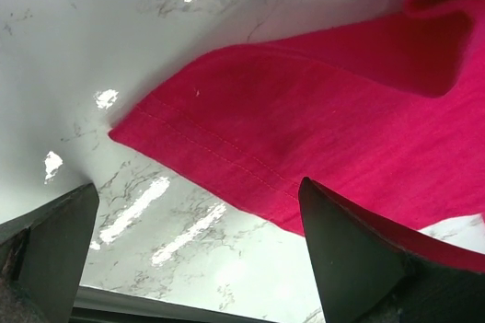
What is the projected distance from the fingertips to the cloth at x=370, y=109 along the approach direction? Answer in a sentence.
For the fingertips to be even with the cloth at x=370, y=109, the arm must advance 23 mm.
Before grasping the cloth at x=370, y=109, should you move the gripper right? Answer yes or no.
Yes.
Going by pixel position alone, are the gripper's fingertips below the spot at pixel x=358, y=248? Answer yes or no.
No.
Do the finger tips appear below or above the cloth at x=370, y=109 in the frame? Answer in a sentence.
The finger tips appear below the cloth at x=370, y=109 in the frame.
